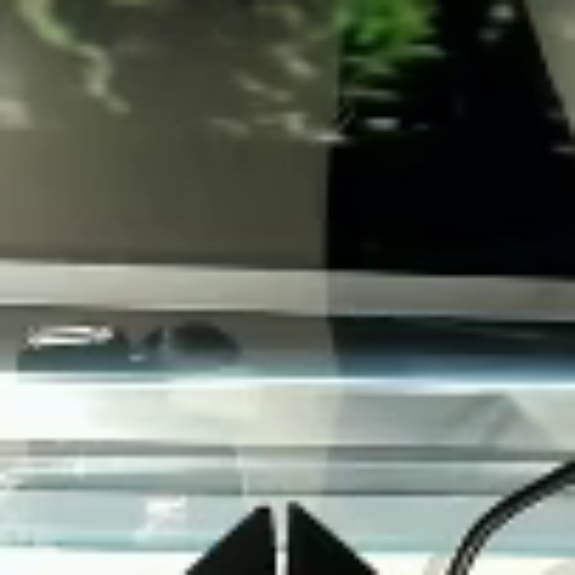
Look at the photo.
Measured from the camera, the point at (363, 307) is 16.0 inches away.
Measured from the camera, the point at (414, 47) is 12.5 inches away.
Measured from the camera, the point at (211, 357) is 16.6 inches away.
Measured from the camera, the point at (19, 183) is 14.0 inches away.
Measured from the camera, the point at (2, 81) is 12.8 inches away.
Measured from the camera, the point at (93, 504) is 18.3 inches away.
